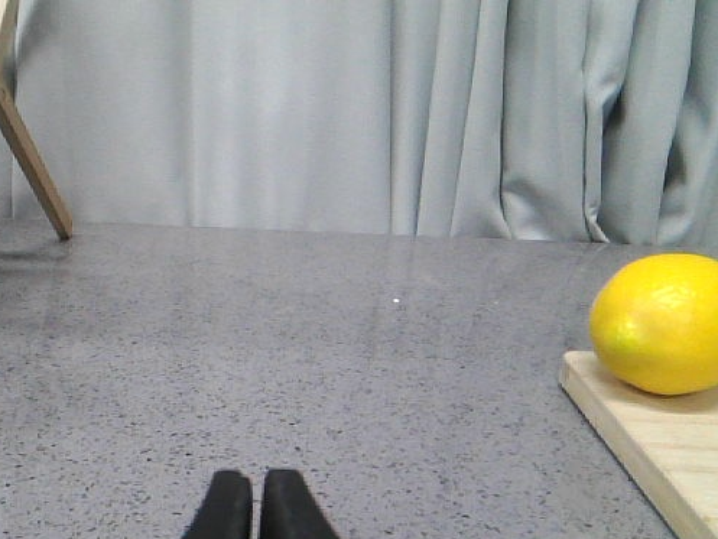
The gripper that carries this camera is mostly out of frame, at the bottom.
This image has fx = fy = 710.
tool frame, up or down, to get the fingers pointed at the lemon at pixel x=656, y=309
down
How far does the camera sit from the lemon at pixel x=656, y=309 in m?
0.312
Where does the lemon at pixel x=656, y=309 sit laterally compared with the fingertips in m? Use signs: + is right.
0.176
